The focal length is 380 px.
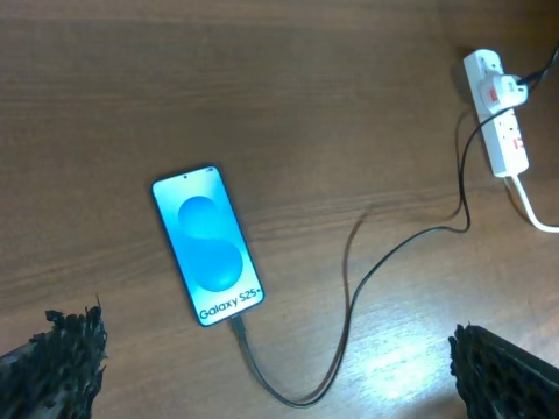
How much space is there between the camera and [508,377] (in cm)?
7.7

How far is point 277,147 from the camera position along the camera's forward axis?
1.505 ft

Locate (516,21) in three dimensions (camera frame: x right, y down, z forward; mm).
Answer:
(450, -357, 702)

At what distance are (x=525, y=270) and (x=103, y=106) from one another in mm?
644

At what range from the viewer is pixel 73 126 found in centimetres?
37.6

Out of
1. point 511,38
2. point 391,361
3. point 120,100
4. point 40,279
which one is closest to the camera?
point 40,279

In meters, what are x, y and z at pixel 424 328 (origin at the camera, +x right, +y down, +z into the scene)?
(0.193, 0.159, 0.497)

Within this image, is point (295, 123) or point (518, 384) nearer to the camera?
point (518, 384)

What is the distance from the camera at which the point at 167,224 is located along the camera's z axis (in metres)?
0.387

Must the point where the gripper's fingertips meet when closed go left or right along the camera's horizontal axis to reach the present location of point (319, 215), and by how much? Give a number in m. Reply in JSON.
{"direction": "right", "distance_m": 0.049}

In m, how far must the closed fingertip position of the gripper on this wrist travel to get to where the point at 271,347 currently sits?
0.339

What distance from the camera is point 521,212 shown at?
611 millimetres

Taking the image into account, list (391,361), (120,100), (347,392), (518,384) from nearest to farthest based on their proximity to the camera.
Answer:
1. (518,384)
2. (120,100)
3. (347,392)
4. (391,361)

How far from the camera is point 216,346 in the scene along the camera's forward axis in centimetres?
39.2

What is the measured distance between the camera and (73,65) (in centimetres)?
38.6

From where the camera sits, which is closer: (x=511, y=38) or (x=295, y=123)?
(x=295, y=123)

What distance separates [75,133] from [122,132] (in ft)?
0.145

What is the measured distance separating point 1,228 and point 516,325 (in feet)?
2.199

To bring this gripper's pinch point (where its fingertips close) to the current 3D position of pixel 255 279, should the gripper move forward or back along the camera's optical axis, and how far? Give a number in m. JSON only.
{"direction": "forward", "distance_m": 0.317}

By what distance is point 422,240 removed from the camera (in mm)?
520

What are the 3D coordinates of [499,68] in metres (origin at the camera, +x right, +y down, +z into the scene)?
(0.361, -0.232, 0.610)

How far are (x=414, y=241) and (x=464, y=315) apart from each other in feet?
0.433

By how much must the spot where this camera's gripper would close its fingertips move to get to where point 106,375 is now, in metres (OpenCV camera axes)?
(-0.161, 0.120, 0.255)

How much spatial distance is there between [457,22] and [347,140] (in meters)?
0.338

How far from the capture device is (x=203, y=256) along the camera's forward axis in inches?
15.53

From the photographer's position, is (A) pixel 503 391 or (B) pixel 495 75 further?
(B) pixel 495 75

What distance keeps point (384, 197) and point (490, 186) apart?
8.38 inches
